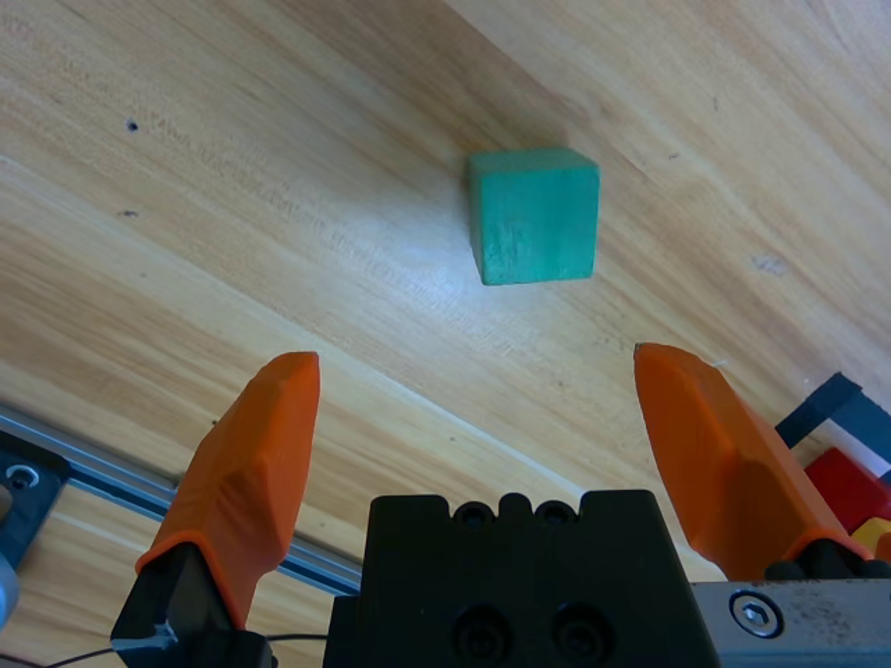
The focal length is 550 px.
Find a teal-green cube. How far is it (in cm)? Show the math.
Location: (533, 198)
Edges: (472, 219), (598, 212)
Span in the image = √((598 - 472)² + (219 - 212)²) = 126 px
Real span ≈ 4.3 cm
Depth = focal length × real span / span in the image = 550 × 4.3 / 126 = 18.8 cm
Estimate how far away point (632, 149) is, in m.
0.218
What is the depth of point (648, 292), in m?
0.247
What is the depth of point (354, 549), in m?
0.313
